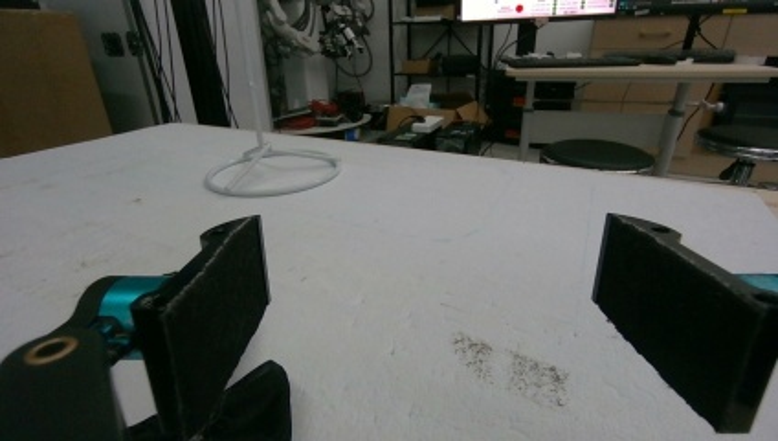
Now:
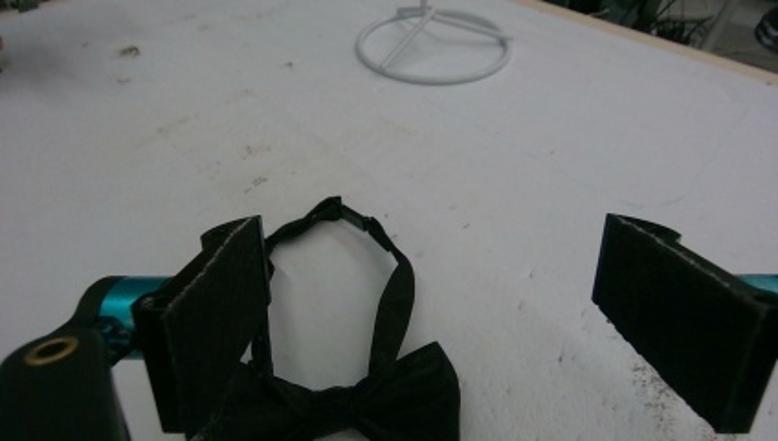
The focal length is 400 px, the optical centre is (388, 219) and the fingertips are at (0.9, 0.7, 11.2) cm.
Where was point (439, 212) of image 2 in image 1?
[279, 274]
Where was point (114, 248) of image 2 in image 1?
out of view
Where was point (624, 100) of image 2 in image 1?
[429, 183]
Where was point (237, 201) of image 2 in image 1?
[62, 304]
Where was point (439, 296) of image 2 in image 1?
[278, 332]
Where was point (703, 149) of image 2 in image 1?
[488, 202]
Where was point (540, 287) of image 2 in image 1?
[371, 307]
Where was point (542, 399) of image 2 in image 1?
[378, 385]
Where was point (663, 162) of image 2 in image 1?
[461, 213]
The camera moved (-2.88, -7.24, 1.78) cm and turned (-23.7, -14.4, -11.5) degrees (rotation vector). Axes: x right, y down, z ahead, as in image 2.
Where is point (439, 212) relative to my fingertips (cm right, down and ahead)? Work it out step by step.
Same point in image 1: (279, 274)
Lens distortion: small
Without the rotation = (279, 274) rotated by (23.7, 14.4, 11.5) degrees = (389, 93)
Disparity in y = 93 - 212 = -119 px
Pixels from centre = 93 - 219 = -126 px
Depth = (focal length * move down - pixels from centre * move ahead) / disparity = (400 * (-7.24) - (-126) * 1.78) / (-119) = (-2896 - (-224.28)) / (-119) = -2671.72 / (-119) = 22.5 cm
Right of the camera = (x - centre x) * depth / focal length = (439 - 388) * 22.5 / 400 = 2.9 cm
Down from the camera = (y - centre y) * depth / focal length = (212 - 219) * 22.5 / 400 = -0.4 cm
From the fingertips = (right, down, depth) - fingertips = (2.9, -0.4, 22.5) - (0.9, 0.7, 11.2) = (2.0, -1.1, 11.3) cm
Would the fingertips close on that exact spot? no
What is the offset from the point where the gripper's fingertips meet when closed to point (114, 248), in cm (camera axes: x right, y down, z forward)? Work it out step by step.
Same point in image 1: out of view, so can't triangulate
Depth by eye: about 21.2 cm
Right of the camera: about -14.7 cm
Down from the camera: about 1.6 cm
From the fingertips = (right, down, depth) - fingertips = (-14.7, 1.6, 21.2) - (0.9, 0.7, 11.2) = (-15.6, 0.9, 10.0) cm
Would the fingertips close on that exact spot? no
